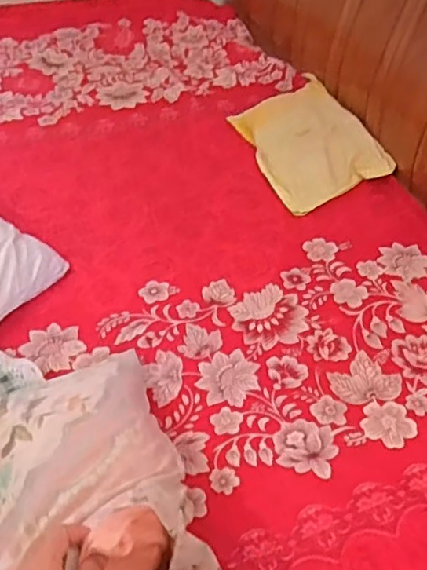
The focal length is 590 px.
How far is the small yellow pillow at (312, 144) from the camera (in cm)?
124.0
